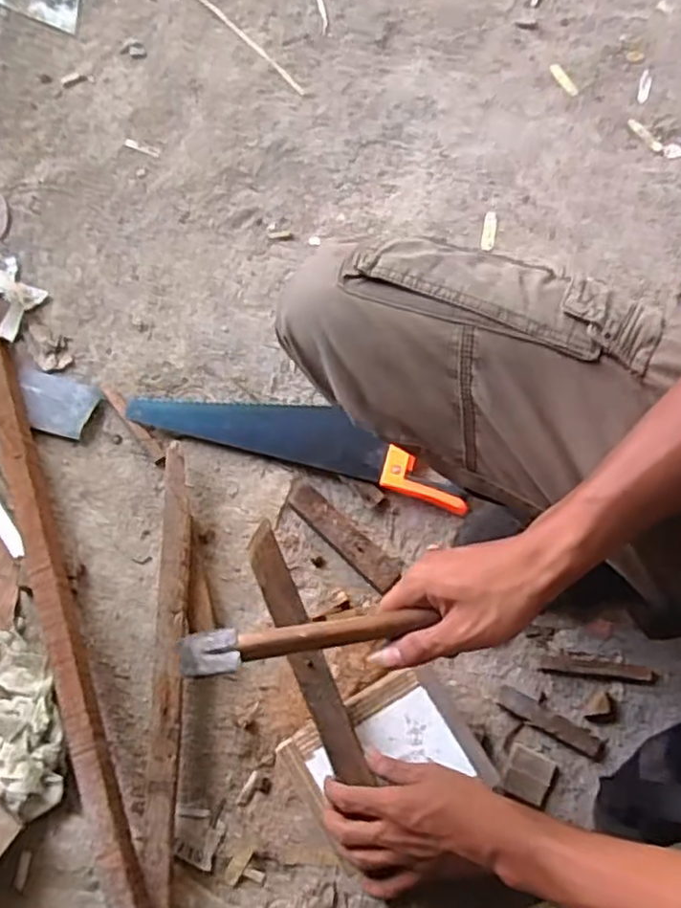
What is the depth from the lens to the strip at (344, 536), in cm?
76.2
